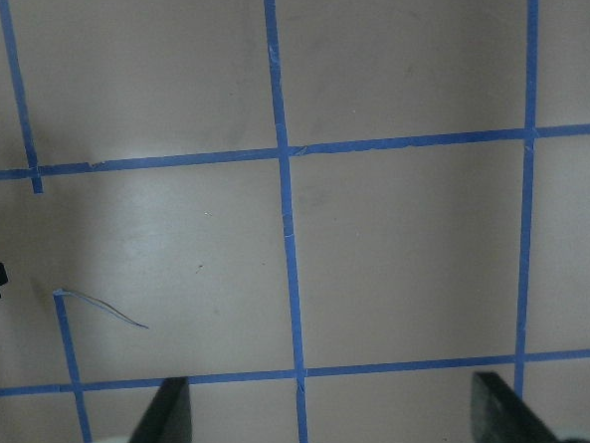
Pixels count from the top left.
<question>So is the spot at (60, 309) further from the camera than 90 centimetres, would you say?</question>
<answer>No.</answer>
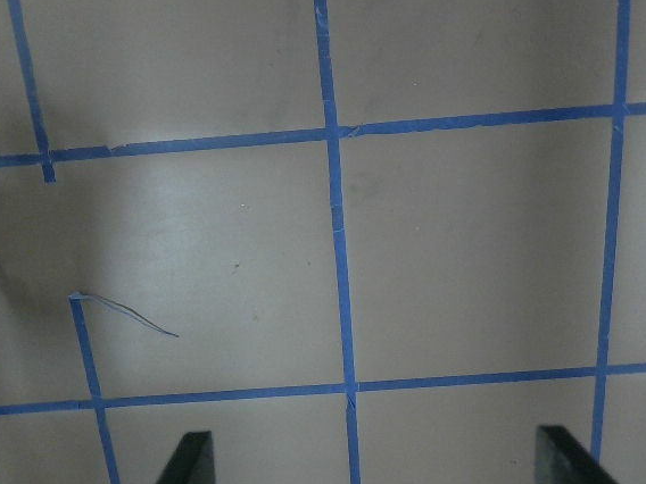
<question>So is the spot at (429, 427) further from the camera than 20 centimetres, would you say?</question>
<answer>Yes.</answer>
